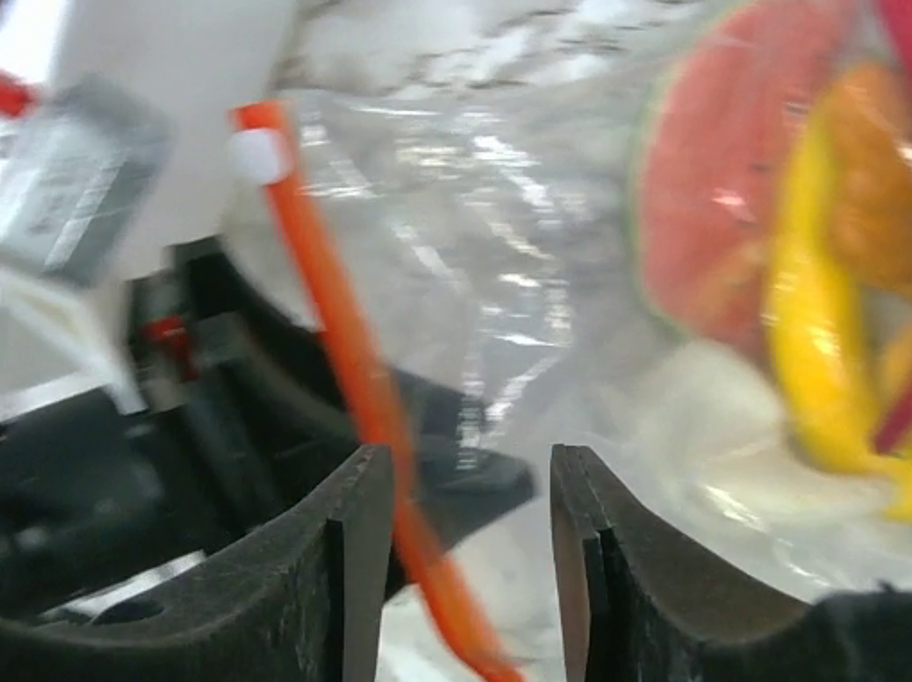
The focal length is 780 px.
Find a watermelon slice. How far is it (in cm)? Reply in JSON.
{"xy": [739, 92], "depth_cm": 25.4}
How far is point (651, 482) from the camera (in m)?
0.33
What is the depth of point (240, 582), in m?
0.08
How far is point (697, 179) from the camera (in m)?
0.27
